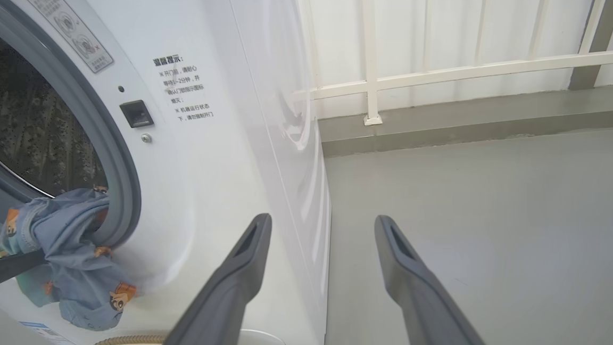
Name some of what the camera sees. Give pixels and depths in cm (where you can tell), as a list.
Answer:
- white railed wall (453, 67): 89.8 cm
- steel drum (27, 137)

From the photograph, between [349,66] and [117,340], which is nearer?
[117,340]

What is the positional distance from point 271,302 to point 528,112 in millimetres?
1079

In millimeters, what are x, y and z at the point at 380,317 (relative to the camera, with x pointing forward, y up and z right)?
(473, -274, 140)

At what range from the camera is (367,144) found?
95.6 centimetres

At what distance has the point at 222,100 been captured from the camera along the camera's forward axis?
19.1cm

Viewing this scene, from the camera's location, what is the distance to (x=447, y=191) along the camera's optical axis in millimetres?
751

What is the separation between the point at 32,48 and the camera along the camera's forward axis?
7.77 inches

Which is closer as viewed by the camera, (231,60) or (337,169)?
(231,60)

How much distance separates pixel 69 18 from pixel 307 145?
13.06 inches

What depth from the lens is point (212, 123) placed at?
202mm

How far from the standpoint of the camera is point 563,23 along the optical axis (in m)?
0.790

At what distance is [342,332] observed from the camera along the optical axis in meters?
0.464

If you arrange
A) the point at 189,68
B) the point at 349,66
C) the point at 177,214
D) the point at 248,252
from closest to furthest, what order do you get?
the point at 248,252, the point at 189,68, the point at 177,214, the point at 349,66

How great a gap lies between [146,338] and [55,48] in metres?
0.396

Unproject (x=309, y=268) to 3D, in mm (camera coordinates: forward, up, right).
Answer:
(381, -143, 6)

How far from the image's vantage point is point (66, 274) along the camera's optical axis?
0.303 meters

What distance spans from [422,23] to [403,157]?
1.489ft
